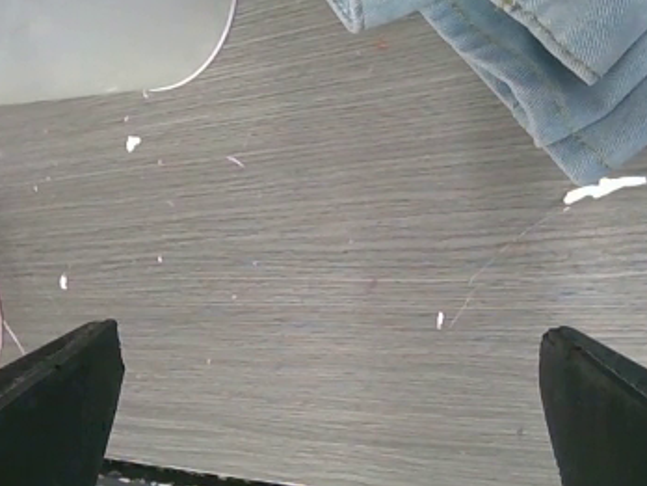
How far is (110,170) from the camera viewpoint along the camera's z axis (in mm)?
398

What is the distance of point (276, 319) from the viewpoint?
0.370 metres

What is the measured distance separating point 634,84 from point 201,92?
0.200 meters

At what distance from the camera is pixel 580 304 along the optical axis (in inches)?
11.59

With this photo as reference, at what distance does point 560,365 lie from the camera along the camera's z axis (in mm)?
134

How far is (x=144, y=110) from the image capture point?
377 mm

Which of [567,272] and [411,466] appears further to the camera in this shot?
[411,466]

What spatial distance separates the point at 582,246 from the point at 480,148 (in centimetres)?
5.7

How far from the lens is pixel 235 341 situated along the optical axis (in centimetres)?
38.5

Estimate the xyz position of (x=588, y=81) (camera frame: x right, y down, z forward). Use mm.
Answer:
(88, -54, 240)

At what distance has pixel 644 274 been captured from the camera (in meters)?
0.280

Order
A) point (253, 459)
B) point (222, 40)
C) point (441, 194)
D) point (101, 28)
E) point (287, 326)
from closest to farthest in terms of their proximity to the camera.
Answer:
point (101, 28) < point (441, 194) < point (222, 40) < point (287, 326) < point (253, 459)

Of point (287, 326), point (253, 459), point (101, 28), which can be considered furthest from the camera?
point (253, 459)

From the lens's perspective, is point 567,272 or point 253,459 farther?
point 253,459

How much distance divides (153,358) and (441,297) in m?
0.181

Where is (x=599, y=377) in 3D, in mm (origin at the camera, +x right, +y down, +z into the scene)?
(44, 21, 114)

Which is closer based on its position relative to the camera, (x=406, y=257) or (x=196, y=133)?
(x=406, y=257)

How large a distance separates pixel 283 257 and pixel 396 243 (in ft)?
0.201

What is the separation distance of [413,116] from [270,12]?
3.22 inches

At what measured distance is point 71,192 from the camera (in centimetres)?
41.6

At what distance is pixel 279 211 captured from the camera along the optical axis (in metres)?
0.353

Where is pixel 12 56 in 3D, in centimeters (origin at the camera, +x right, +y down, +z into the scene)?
(-10.5, -6.3, 24.8)

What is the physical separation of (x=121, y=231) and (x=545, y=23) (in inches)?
10.02
